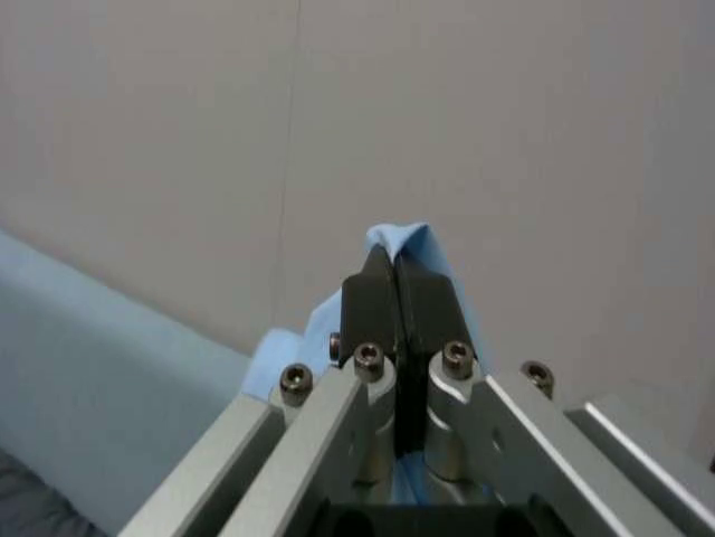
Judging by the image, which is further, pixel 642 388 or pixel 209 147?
pixel 209 147

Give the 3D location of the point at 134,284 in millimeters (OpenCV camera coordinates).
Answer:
(-537, 25, 878)

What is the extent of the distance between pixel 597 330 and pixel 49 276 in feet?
3.789

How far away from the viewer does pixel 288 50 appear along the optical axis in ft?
2.090

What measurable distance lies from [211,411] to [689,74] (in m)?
0.814

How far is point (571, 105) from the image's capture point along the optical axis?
501mm

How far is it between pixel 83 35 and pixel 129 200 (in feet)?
0.946

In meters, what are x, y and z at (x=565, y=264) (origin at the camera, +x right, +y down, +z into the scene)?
(0.315, -0.007, 0.537)

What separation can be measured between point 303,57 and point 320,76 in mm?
41

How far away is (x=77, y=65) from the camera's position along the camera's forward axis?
2.711 feet

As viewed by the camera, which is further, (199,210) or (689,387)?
(199,210)

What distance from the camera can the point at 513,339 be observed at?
1.905 ft

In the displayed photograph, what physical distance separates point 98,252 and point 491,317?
929 millimetres

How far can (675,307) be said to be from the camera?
0.497 metres

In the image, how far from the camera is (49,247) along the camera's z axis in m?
0.975

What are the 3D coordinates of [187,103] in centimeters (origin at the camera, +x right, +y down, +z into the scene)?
(-34.1, -25.6, 73.4)

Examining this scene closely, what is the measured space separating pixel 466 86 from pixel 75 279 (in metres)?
0.942

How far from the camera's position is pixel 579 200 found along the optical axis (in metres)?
0.517

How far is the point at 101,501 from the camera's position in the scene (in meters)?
0.831

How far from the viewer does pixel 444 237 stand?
593 mm

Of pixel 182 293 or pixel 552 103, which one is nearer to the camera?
pixel 552 103
